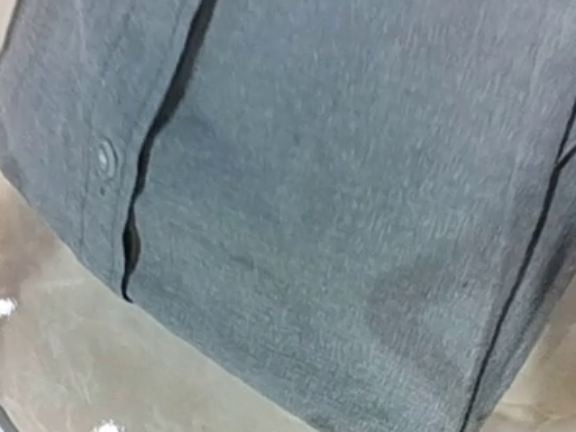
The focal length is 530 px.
Estimate the distance from the camera to the spot at [191, 231]. 16.4cm from the camera.
camera to the spot at [439, 262] distance pls Approximately 12.1cm.
The spot at [341, 326] vs the spot at [127, 403], which is nearer the lens? The spot at [341, 326] is closest.
How far are the spot at [191, 231] and the spot at [127, 403] from each other? Looks like 9.0cm.
In this photo, does the spot at [383, 339] lie less than 27cm from the point the shot was taken from? Write 1 for yes and 0 for no. 1
Tell me the distance between the camera and the spot at [345, 234]. I'd say 13.4cm.
Estimate the real-world distance between the spot at [540, 403] and the spot at [439, 262]. I'd say 4.7cm.
Where along the depth axis is the spot at [540, 403], counting from the camera? About 12.1cm from the camera.
